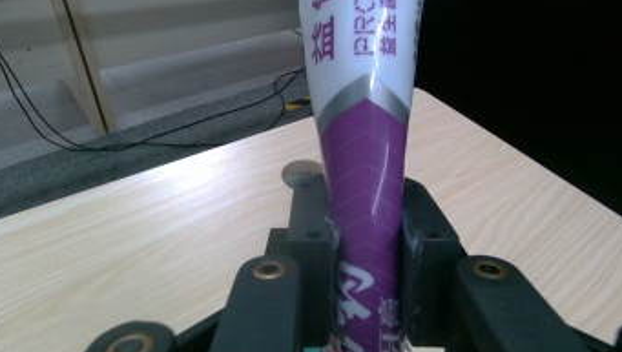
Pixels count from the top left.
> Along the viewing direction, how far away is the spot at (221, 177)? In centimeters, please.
Approximately 39.0 cm.
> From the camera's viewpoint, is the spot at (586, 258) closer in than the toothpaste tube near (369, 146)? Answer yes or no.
No.
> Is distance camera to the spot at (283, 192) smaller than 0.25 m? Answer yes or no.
No.
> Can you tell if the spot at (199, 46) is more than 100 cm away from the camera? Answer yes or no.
Yes.
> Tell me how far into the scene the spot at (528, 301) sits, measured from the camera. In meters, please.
The spot at (528, 301) sits about 0.063 m away.
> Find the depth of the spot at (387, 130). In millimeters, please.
About 85 mm.
